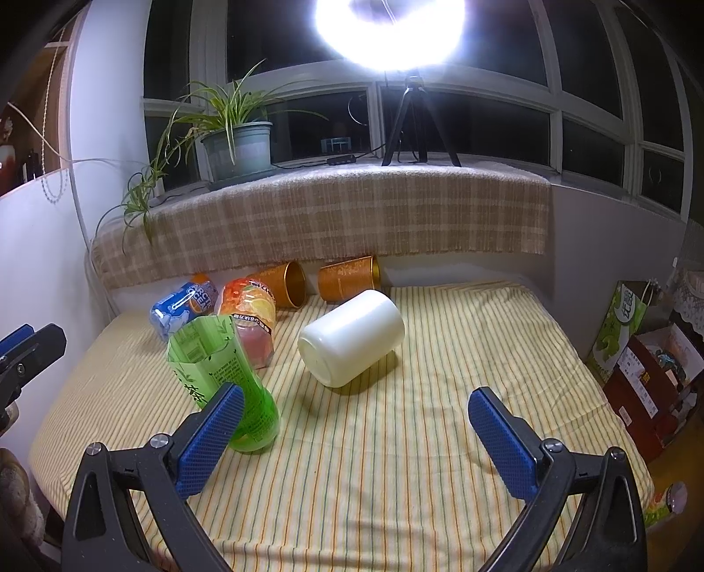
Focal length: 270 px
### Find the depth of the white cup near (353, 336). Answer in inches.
9.9 inches

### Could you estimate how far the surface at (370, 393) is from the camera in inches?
10.5 inches

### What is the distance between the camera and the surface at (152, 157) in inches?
22.9 inches

